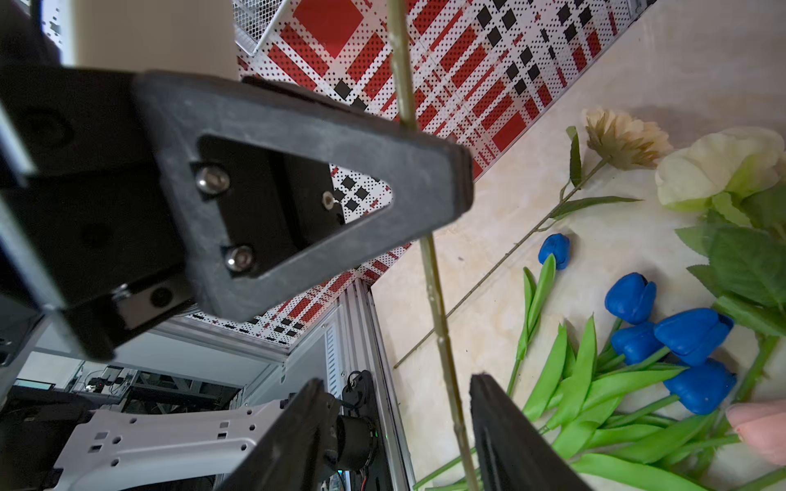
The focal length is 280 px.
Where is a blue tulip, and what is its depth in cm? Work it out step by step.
Pixel: (631, 293)
Edge pixels: (621, 318), (643, 276)
Apparent span = √((643 - 621)² + (318 - 276)²) = 47 px
Actual span ≈ 4.3 cm
Distance = focal length · actual span / apparent span = 280 · 4.3 / 47 = 25.6 cm
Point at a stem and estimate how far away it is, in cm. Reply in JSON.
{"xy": [669, 399], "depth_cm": 22.4}
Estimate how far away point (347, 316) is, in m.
0.620
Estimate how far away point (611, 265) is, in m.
0.310
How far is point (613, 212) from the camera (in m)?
0.334
